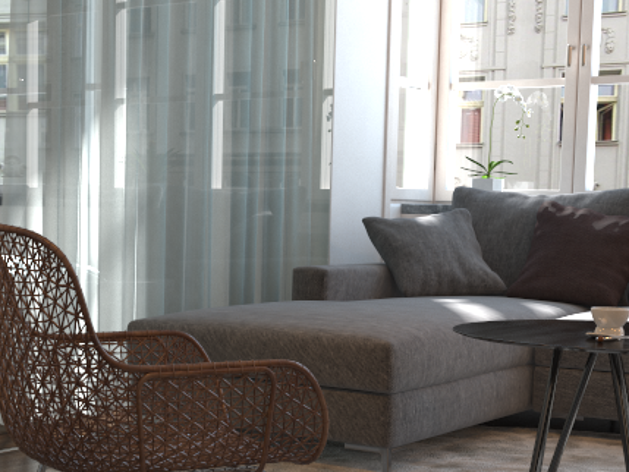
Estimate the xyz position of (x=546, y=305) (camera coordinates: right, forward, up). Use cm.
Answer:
(85, 485, -26)

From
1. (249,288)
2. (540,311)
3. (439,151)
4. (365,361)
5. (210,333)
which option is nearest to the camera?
(365,361)

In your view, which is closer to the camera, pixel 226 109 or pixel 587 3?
pixel 226 109

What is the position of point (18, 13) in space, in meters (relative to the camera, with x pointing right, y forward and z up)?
(-0.90, 3.95, 0.67)

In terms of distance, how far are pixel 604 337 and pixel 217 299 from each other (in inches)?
83.0

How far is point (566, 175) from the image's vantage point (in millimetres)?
5982

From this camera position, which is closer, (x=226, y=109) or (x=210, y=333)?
(x=210, y=333)

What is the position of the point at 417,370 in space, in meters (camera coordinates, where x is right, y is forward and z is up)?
(0.29, 3.73, -0.39)

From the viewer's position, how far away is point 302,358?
3.75 m

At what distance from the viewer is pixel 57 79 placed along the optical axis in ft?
13.5

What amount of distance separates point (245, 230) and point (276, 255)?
0.24 meters

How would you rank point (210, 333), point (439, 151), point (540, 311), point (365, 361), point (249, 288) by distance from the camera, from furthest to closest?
point (439, 151), point (249, 288), point (540, 311), point (210, 333), point (365, 361)

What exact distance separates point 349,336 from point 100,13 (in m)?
1.40

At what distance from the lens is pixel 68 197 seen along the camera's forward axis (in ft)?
13.6

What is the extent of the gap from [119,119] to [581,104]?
244 centimetres

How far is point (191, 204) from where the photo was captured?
471 cm

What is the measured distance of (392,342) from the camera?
3.64 meters

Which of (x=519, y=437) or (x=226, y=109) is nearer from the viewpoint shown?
(x=519, y=437)

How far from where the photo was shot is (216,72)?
4817mm

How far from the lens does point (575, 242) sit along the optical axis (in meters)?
5.09

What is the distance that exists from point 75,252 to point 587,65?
2.76 metres

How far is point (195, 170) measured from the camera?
4725 mm

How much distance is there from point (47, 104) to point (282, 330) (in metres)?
1.04
